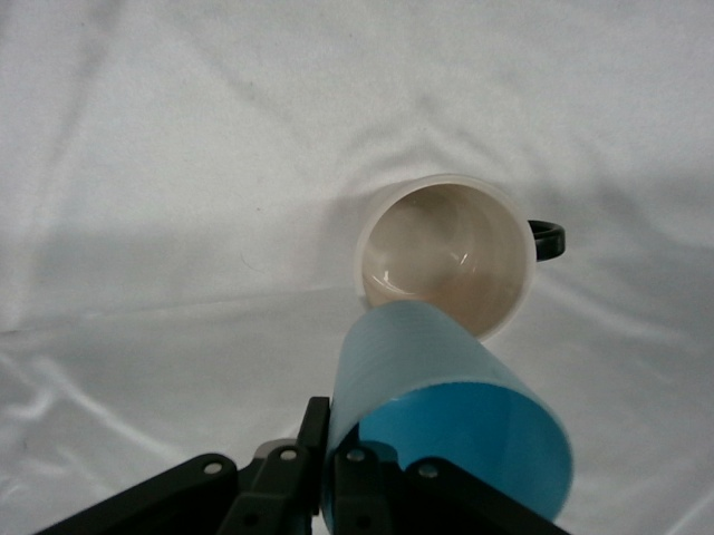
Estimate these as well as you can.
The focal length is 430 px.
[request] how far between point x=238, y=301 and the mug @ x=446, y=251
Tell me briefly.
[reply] distance from point x=238, y=301 to the mug @ x=446, y=251 is roughly 14.9 cm
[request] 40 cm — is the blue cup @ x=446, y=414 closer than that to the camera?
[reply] yes
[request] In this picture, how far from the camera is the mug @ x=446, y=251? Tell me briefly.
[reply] The range from the camera to the mug @ x=446, y=251 is 29.7 cm.
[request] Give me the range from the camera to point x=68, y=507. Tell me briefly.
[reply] The range from the camera to point x=68, y=507 is 33.2 cm.
